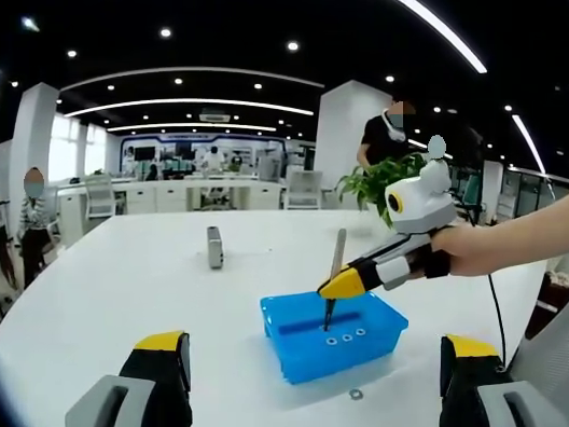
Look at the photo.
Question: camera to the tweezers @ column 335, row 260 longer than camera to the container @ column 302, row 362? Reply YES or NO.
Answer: YES

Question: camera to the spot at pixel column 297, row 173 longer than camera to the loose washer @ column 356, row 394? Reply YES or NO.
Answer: YES

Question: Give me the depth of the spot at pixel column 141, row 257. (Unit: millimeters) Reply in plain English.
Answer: The distance between the lens and the spot at pixel column 141, row 257 is 498 mm.

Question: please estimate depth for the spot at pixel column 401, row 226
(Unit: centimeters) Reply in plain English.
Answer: The spot at pixel column 401, row 226 sits 24.7 cm from the camera.

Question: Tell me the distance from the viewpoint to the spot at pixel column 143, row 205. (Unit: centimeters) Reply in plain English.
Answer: Seen from the camera, the spot at pixel column 143, row 205 lies at a depth of 230.7 cm.

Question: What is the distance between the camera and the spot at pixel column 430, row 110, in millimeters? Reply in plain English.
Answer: The camera sees the spot at pixel column 430, row 110 at a depth of 3293 mm.

